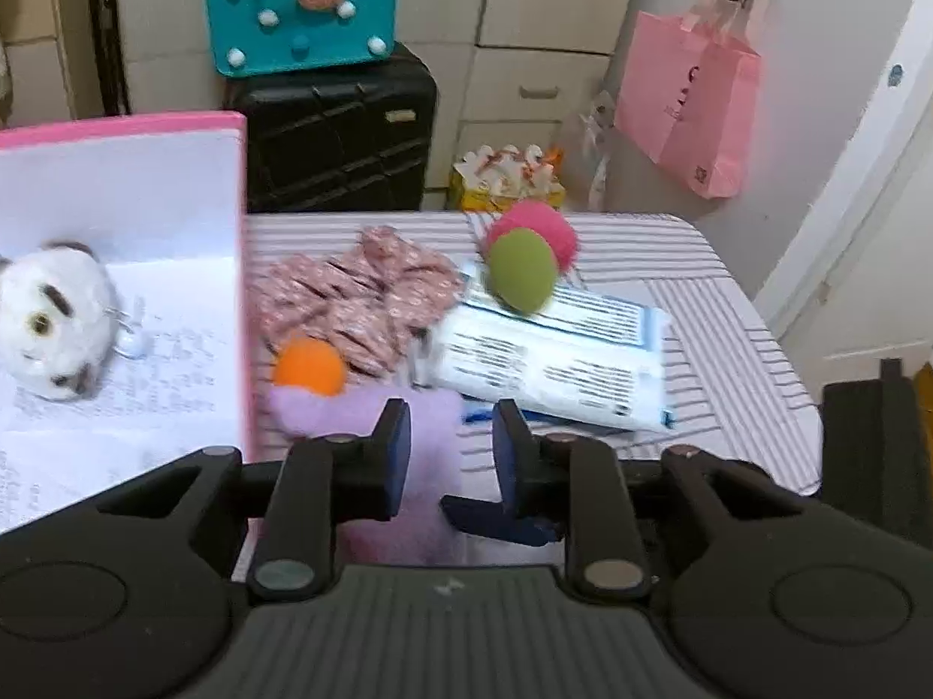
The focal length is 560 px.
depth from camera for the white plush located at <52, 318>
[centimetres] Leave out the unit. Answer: 22.7
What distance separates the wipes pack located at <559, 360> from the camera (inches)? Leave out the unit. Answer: 12.0
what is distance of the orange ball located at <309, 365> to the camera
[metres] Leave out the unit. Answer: 0.272
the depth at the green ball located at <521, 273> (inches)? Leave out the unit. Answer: 12.5
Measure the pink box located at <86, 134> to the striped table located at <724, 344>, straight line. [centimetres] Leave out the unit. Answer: 45.2
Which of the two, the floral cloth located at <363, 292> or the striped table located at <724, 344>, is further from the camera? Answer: striped table
